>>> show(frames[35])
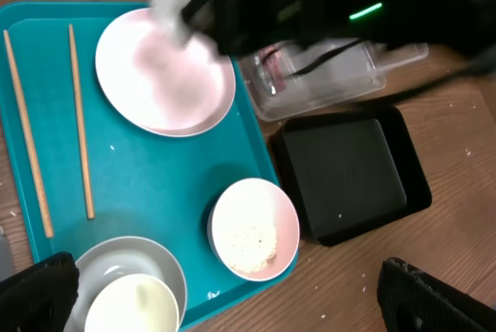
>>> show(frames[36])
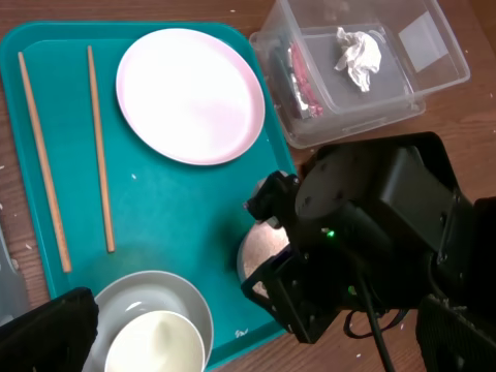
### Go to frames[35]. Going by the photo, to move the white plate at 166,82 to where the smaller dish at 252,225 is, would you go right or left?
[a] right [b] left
a

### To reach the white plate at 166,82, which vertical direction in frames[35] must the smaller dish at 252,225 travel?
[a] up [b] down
a

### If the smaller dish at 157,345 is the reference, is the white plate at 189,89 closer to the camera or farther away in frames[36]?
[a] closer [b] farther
b

